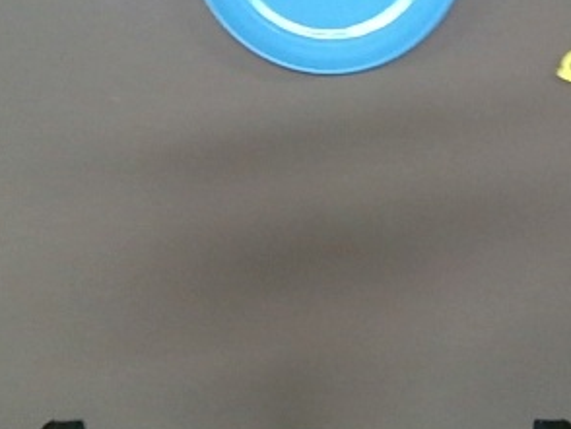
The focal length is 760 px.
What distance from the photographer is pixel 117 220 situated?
2.010ft

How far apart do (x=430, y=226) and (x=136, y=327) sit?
25.5 centimetres

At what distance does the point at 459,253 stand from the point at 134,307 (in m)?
0.27

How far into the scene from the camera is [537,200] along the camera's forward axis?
59.1cm

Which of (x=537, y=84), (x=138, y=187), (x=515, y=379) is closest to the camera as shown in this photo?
(x=537, y=84)

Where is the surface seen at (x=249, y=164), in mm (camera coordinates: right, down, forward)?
(-27, -40, 592)

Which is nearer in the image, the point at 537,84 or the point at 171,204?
the point at 537,84

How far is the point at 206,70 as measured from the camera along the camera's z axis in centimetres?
56.9

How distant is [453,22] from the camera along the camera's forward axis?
0.55 m

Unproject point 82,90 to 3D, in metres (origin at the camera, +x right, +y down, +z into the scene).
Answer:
(-0.152, -0.094, 0.578)

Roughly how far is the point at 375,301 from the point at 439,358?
0.08 m

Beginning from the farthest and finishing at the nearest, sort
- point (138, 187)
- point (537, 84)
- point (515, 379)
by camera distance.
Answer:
point (515, 379) → point (138, 187) → point (537, 84)

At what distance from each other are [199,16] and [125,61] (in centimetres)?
6.5

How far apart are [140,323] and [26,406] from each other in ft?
0.42

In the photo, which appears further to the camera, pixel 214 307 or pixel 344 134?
pixel 214 307

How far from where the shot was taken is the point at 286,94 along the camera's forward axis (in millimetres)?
572

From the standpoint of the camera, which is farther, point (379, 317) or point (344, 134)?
point (379, 317)

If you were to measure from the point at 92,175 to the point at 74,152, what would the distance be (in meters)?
0.02

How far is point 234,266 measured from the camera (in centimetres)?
62.1

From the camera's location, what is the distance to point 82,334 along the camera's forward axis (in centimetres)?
64.8

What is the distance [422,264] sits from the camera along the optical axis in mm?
613

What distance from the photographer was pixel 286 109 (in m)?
0.58

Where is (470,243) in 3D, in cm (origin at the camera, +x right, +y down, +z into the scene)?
(15.1, 2.4, 60.5)
